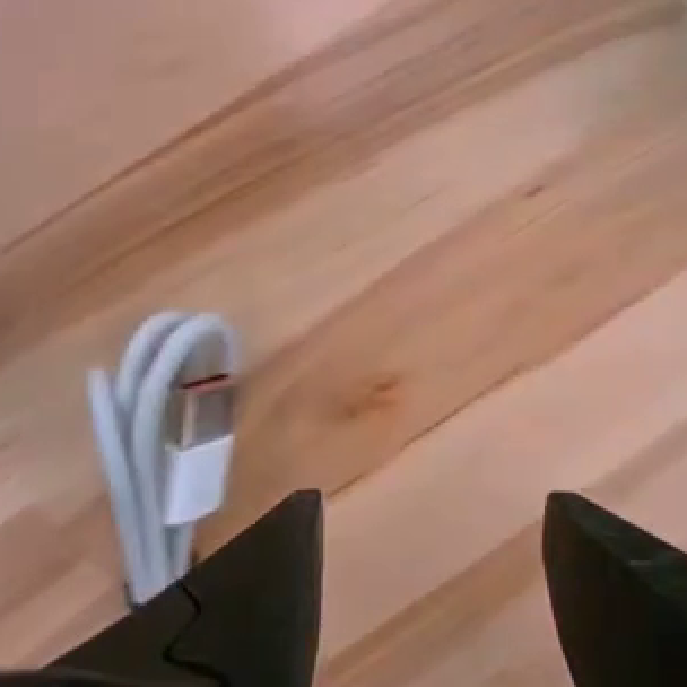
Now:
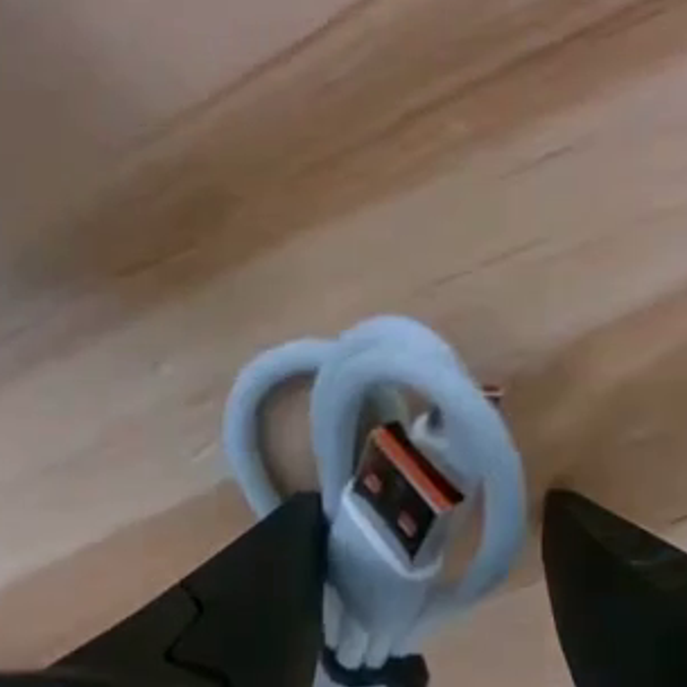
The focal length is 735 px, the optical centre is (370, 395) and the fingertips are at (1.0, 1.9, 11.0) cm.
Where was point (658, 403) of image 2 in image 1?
[300, 412]
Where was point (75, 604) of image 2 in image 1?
out of view
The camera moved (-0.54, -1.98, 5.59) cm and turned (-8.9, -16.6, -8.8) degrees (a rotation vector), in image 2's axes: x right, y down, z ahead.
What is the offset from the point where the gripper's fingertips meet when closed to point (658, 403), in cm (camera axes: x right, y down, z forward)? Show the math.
In image 1: (300, 412)
Lens distortion: small
Without the rotation = (300, 412) rotated by (8.9, 16.6, 8.8) degrees = (522, 302)
Parallax in x = 522 - 658 = -136 px
Pixels from centre = 522 - 370 = 152 px
Depth = (focal length × move right - pixels from centre × move ahead) / parallax = (735 × (-0.54) - 152 × 5.59) / (-136) = (-396.9 - 849.68) / (-136) = -1246.58 / (-136) = 9.2 cm
Right of the camera = (x - centre x) × depth / focal length = (658 - 370) × 9.2 / 735 = 3.6 cm
Down from the camera = (y - centre y) × depth / focal length = (403 - 395) × 9.2 / 735 = 0.1 cm
From the fingertips = (right, down, depth) - fingertips = (3.6, 0.1, 9.2) - (1.0, 1.9, 11.0) = (2.6, -1.8, -1.8) cm
Between the fingers? no
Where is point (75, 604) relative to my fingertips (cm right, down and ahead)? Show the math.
In image 1: out of view, so can't triangulate
Depth by eye ≈ 11.4 cm
Right of the camera = (x - centre x) × depth / focal length = (75 - 370) × 11.4 / 735 = -4.6 cm
Down from the camera = (y - centre y) × depth / focal length = (604 - 395) × 11.4 / 735 = 3.2 cm
From the fingertips = (right, down, depth) - fingertips = (-4.6, 3.2, 11.4) - (1.0, 1.9, 11.0) = (-5.6, 1.3, 0.4) cm
Between the fingers? no
